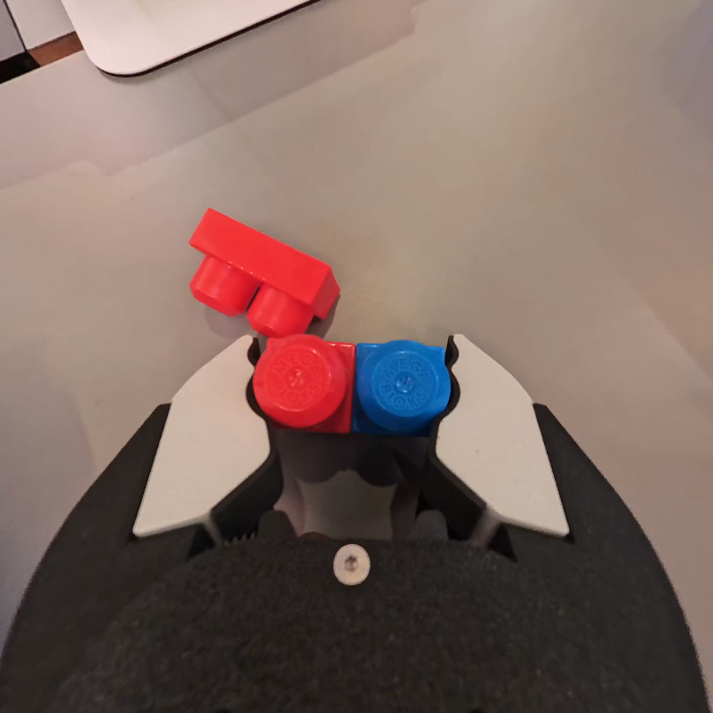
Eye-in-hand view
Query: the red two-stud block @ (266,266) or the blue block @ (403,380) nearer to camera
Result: The blue block
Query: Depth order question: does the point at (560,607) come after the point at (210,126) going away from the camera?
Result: No
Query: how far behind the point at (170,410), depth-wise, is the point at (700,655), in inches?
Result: 1.3 inches
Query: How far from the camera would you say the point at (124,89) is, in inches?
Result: 7.6 inches
